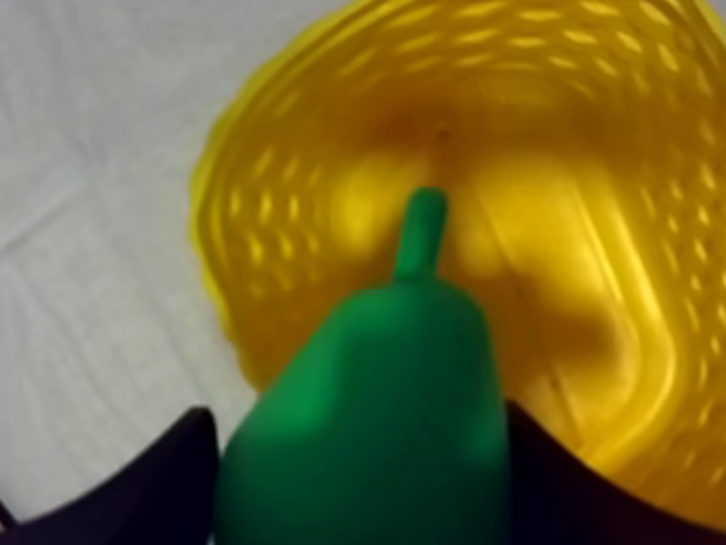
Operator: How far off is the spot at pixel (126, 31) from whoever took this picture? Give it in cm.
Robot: 29.1 centimeters.
